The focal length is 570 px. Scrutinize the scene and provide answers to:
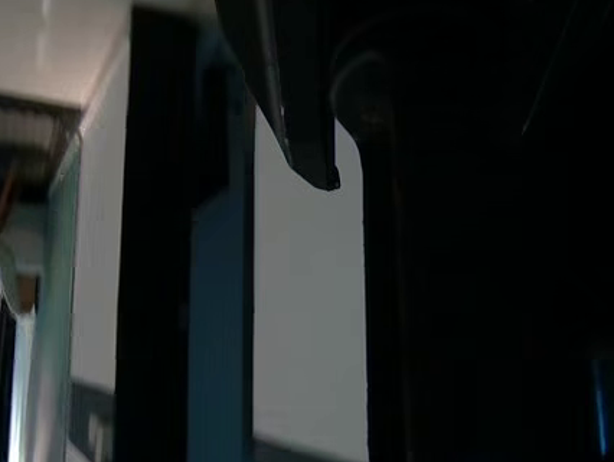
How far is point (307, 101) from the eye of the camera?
0.242ft

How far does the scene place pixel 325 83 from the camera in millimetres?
72

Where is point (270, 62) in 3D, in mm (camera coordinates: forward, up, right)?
(71, 21, -4)

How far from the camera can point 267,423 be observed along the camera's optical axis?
70.3 centimetres

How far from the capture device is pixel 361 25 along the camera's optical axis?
0.228ft

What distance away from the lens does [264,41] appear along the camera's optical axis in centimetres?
7.0

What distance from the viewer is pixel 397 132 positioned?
7.0 centimetres

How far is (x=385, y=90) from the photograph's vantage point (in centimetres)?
7.1

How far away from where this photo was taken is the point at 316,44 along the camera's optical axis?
68 mm

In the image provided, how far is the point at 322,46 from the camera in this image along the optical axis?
2.68 inches
